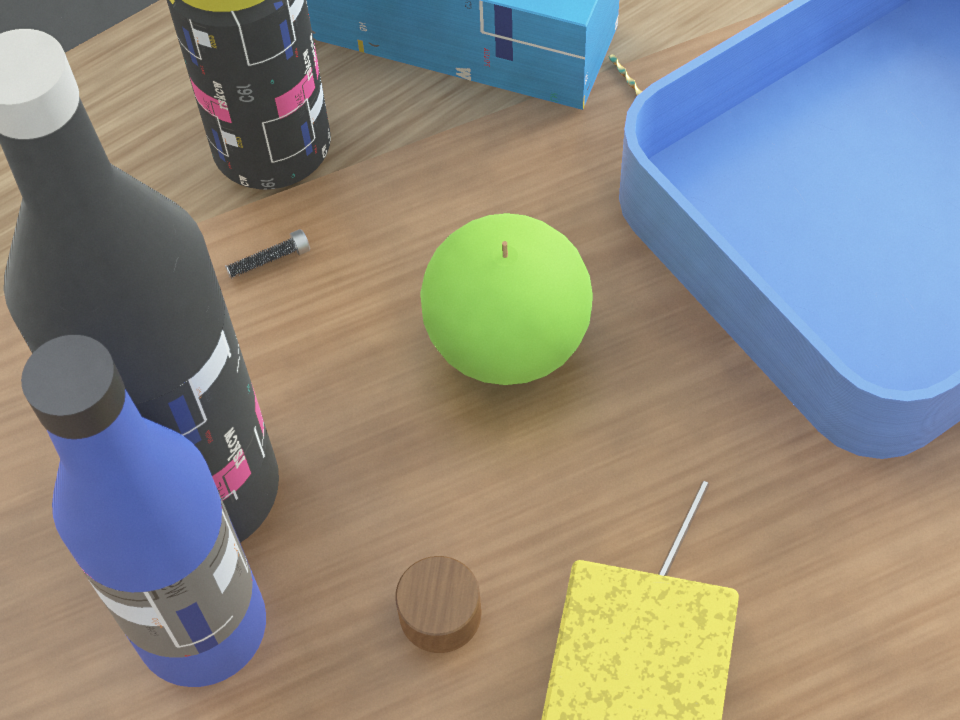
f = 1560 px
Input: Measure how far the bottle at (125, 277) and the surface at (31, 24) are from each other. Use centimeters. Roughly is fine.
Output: 144 cm
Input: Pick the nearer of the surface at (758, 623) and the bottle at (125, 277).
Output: the bottle at (125, 277)
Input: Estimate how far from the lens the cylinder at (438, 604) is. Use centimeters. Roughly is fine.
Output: 68 cm
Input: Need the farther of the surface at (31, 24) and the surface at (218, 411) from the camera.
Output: the surface at (31, 24)
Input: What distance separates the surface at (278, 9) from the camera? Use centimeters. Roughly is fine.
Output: 71 cm
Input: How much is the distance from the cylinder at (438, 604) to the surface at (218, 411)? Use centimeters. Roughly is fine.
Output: 13 cm
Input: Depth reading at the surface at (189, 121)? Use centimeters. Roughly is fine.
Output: 85 cm
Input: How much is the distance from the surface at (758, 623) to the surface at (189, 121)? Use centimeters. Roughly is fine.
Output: 41 cm
